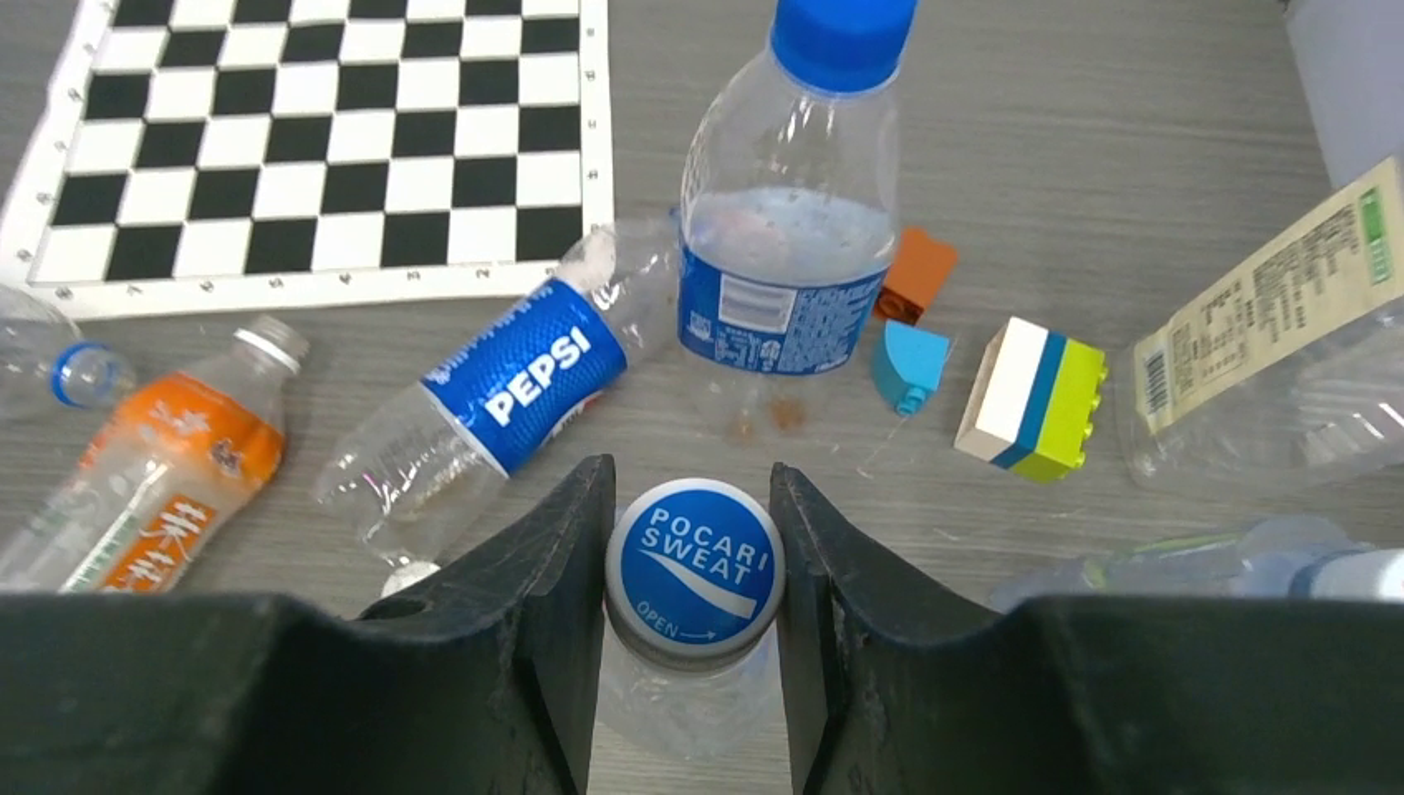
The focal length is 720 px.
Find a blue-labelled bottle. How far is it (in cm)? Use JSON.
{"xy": [421, 464], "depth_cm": 28.9}
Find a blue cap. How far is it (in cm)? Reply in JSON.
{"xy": [835, 37], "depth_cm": 15.0}
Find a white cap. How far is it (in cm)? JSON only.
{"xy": [1361, 578], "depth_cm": 16.3}
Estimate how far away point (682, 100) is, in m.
0.44
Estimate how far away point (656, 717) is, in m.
0.31
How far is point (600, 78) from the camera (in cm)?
43.9
